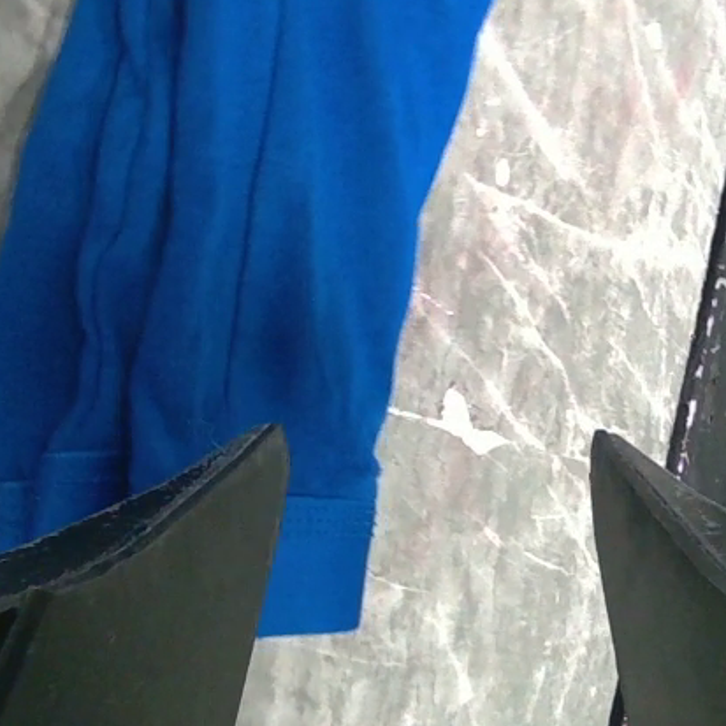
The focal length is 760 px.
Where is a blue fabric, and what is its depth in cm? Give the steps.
Location: (248, 111)
Edges: (12, 205), (409, 293)
Size in pixels = √((409 − 12)² + (293 − 205)²) = 407 px
Actual size ≈ 8.6 cm
Distance from the camera = focal length × actual size ÷ size in pixels = 760 × 8.6 ÷ 407 = 16.1 cm
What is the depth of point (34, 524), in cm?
15.0
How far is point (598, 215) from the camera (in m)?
0.285
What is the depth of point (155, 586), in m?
0.087
